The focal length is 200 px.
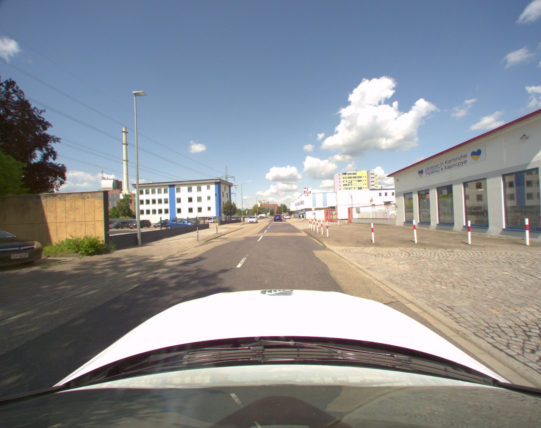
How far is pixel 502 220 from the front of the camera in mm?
8696

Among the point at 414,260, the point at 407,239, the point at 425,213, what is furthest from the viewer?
the point at 425,213

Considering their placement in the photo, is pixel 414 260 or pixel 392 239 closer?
pixel 414 260

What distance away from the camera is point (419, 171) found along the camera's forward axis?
564 inches

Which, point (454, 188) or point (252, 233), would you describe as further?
point (252, 233)

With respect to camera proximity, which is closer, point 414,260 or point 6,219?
point 414,260

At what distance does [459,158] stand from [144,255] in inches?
655

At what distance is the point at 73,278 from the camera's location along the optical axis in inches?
237

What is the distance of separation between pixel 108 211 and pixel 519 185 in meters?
20.7

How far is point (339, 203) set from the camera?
131 ft

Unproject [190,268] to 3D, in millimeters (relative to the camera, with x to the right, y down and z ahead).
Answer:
(-2724, 1764, 6558)

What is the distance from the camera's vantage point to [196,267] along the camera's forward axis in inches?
257

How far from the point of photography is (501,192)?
8705 millimetres

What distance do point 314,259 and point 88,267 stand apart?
8035 millimetres

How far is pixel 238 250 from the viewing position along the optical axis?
9.75 meters

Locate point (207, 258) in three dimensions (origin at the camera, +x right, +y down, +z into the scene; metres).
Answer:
(-2.64, 1.77, 8.04)

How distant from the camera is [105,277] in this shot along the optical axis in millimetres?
6115

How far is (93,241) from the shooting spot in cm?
871

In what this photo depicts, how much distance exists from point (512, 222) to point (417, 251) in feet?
15.9

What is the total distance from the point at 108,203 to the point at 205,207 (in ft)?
166

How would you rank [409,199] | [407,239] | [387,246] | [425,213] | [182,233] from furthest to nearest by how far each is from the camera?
[182,233]
[409,199]
[425,213]
[407,239]
[387,246]

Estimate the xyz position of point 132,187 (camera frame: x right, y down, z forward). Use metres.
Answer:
(-42.71, -7.40, 60.73)

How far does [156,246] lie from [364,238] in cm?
1177
